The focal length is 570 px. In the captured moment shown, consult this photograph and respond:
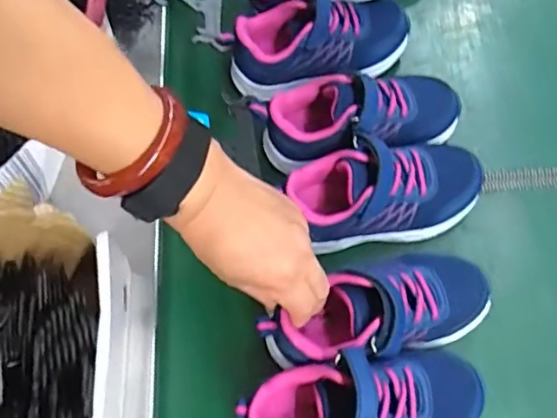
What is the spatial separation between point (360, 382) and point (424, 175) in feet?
0.562

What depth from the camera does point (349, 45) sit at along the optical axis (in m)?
0.514

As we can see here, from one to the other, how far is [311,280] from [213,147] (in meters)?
0.103

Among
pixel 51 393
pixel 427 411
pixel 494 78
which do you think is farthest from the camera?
pixel 494 78

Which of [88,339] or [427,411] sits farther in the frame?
[427,411]

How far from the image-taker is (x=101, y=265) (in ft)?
1.222

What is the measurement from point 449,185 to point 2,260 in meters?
0.343

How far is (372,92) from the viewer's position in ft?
1.489

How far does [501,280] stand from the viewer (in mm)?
494

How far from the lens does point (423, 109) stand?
0.478 meters

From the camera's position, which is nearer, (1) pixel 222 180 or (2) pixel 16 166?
(1) pixel 222 180

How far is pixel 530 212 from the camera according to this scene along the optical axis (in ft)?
1.622

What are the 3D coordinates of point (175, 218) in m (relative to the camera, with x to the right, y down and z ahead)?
(-0.060, 0.006, 0.335)

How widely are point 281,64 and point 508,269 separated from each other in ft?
0.885

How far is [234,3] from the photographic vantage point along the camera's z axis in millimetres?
540

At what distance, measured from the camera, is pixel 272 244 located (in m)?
0.344

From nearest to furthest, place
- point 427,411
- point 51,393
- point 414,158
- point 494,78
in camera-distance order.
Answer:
point 51,393
point 427,411
point 414,158
point 494,78

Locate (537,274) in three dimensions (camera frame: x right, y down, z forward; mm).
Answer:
(229, 58, 493)

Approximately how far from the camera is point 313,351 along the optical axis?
389 mm

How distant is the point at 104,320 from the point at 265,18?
30.3 cm

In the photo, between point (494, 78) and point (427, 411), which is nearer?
point (427, 411)

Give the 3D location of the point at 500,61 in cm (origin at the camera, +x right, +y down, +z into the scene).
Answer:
(22.3, -14.9, 56.3)

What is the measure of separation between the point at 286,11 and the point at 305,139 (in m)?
0.128
